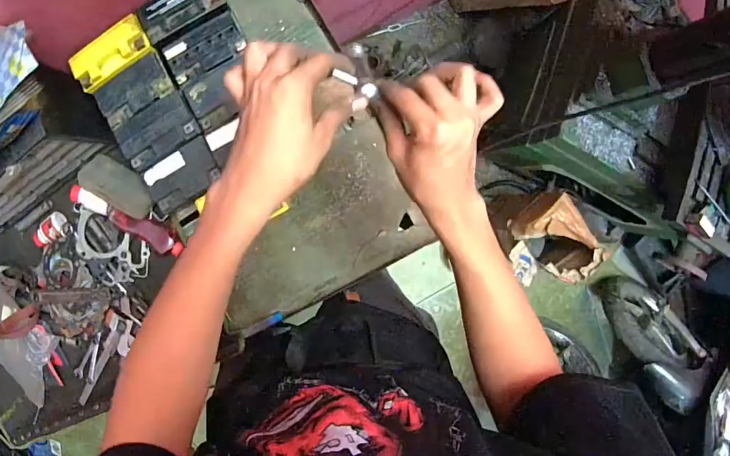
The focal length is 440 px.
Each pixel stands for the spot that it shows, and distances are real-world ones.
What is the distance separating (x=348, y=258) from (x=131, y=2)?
1.634 ft

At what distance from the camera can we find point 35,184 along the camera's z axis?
1.757 ft

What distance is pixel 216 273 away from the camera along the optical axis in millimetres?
320

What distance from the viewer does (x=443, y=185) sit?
1.208 feet

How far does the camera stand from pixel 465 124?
0.346 metres

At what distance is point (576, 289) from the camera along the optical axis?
146.6 centimetres

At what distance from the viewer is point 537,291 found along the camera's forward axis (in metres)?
1.513

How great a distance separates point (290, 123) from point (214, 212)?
0.088 metres

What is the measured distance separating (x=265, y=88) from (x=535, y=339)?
0.336 m

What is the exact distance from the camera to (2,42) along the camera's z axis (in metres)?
0.315

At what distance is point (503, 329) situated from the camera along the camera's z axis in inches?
15.42

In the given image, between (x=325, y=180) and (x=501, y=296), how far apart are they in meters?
0.345

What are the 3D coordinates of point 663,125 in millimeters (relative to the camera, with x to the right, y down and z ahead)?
(658, -204, 784)

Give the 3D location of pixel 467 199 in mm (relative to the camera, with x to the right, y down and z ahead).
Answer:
(93, -25, 393)

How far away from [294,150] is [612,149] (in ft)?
2.739

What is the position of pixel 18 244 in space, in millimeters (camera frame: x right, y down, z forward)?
(-627, 47, 622)

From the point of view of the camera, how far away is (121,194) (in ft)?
1.915
